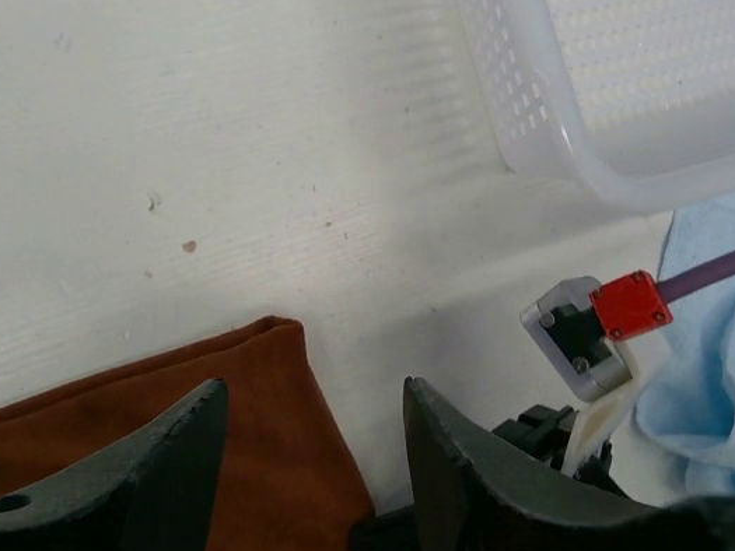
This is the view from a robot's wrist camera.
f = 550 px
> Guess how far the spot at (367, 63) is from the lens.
Looks like 299 mm.
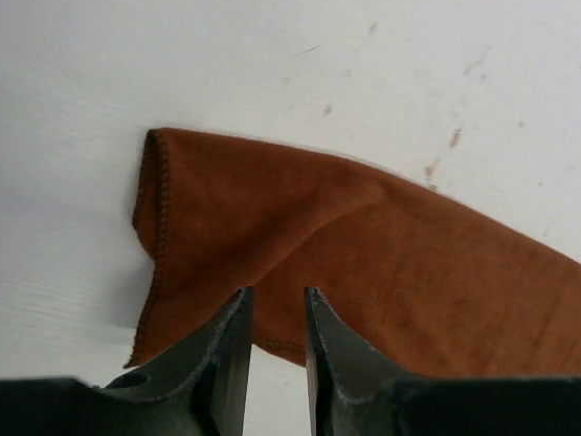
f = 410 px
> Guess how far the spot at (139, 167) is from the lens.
Looks like 227 mm.
